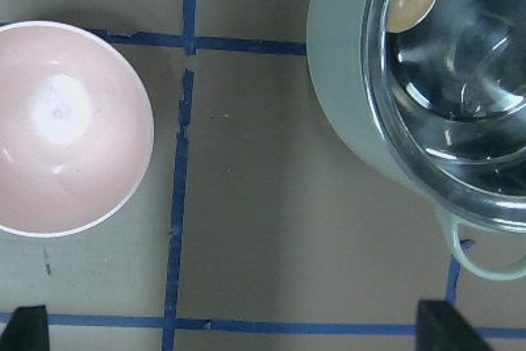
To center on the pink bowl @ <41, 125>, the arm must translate left.
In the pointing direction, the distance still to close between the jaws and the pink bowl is 30.7 centimeters.
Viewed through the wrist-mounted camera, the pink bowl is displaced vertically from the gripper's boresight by 0.7 centimeters up.
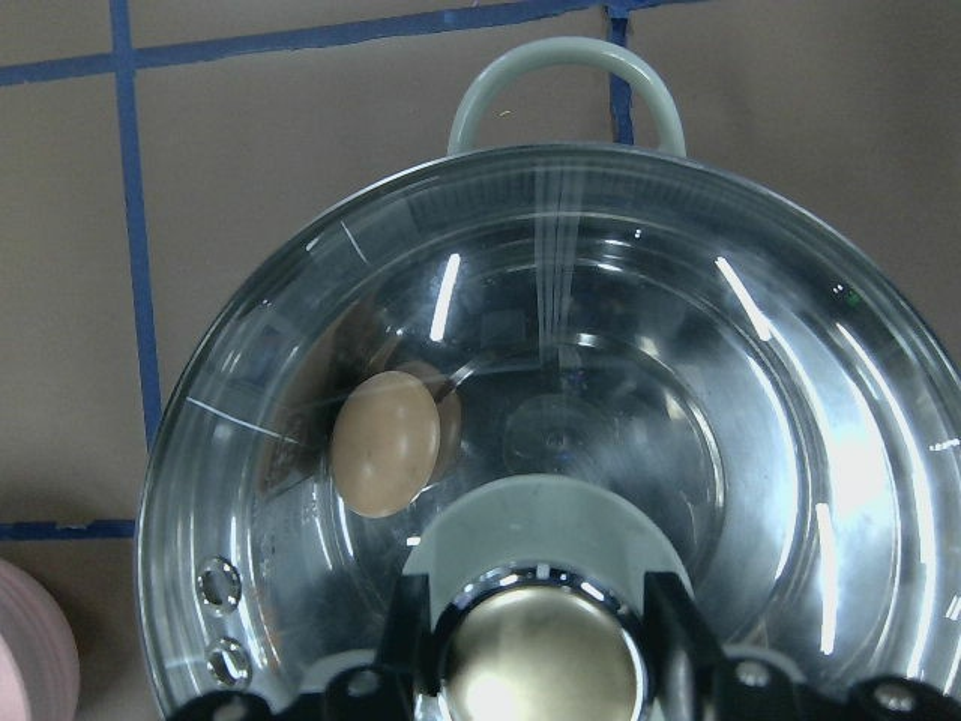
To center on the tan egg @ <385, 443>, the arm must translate left.
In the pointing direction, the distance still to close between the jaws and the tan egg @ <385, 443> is 10.8 centimeters.
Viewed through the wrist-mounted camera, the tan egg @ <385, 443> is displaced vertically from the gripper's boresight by 1.7 centimeters up.
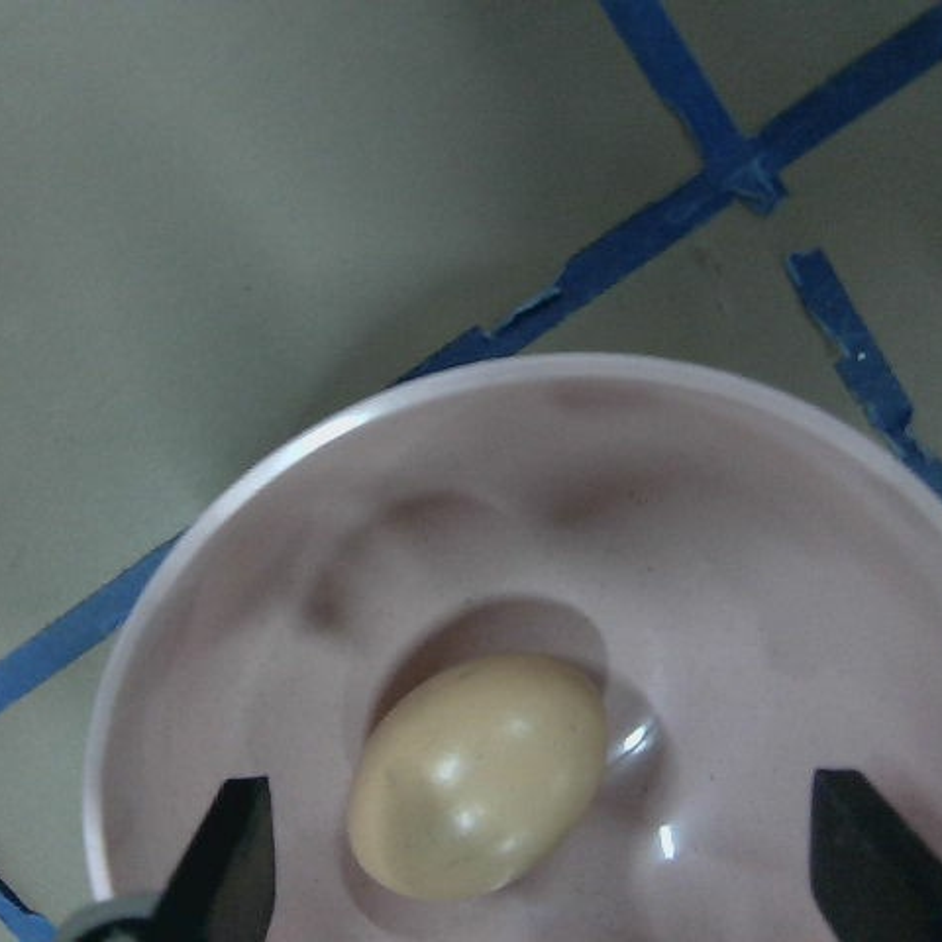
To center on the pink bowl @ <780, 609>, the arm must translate right.
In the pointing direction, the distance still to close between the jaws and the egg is 1.6 centimeters.
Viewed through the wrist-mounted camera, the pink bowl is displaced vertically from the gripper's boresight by 2.8 centimeters up.
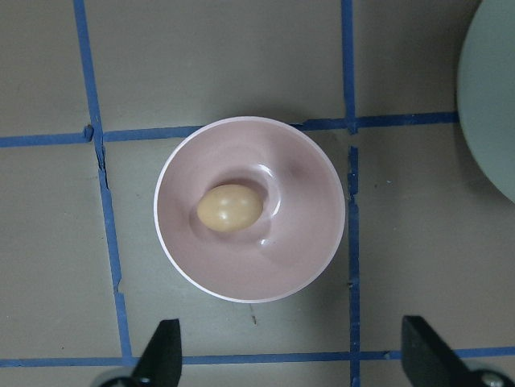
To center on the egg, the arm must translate left.
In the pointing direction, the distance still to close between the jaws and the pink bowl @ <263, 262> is 17.2 centimeters.
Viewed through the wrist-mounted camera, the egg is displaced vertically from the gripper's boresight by 3.0 centimeters up.
